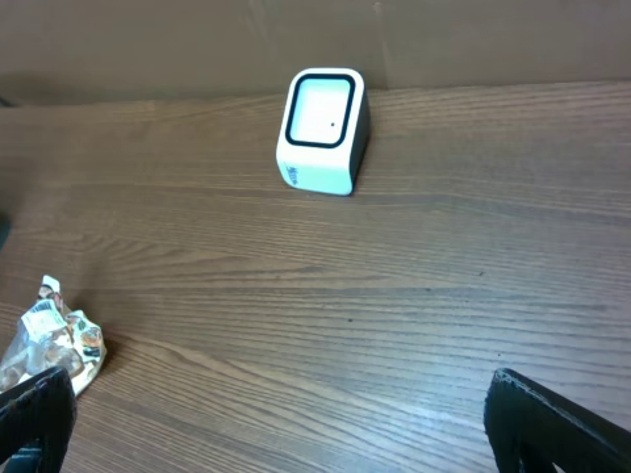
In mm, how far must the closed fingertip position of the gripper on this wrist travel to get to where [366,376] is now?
343

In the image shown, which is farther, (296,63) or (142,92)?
(142,92)

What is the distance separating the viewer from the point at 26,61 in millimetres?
712

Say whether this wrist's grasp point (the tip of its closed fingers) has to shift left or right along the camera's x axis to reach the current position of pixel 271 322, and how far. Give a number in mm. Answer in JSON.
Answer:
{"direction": "left", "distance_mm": 40}

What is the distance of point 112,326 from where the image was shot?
0.521 m

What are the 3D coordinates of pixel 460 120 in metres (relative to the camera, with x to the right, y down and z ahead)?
(0.169, -0.137, 0.516)

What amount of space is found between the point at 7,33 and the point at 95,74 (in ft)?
0.494

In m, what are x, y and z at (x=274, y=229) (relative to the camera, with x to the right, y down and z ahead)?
(-0.051, -0.009, 0.519)

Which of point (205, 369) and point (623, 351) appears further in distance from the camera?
point (205, 369)

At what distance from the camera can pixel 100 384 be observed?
0.490 metres

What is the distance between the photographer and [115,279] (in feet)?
1.812

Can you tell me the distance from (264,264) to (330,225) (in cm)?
9.0

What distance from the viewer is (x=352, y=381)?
41.9 cm

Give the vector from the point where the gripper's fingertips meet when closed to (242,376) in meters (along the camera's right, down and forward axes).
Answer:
(-0.069, 0.115, 0.354)

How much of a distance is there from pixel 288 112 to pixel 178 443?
15.07 inches

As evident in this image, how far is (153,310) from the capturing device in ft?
1.687

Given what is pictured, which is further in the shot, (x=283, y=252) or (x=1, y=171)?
(x=1, y=171)

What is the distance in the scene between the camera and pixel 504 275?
42.6 centimetres

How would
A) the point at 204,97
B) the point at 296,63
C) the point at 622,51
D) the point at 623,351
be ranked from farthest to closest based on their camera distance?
the point at 204,97 > the point at 296,63 > the point at 622,51 > the point at 623,351

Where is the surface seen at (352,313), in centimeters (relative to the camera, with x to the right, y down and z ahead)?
(3.8, 8.0, 44.8)

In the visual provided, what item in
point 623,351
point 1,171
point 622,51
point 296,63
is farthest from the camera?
point 1,171

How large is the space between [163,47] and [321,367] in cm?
49.7

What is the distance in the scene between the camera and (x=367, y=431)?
1.302 feet

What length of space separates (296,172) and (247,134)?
0.470 ft

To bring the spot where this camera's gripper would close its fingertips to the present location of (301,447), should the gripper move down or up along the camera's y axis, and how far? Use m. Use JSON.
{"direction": "down", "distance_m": 0.166}

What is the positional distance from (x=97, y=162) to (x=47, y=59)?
0.215 m

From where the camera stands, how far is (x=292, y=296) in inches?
18.68
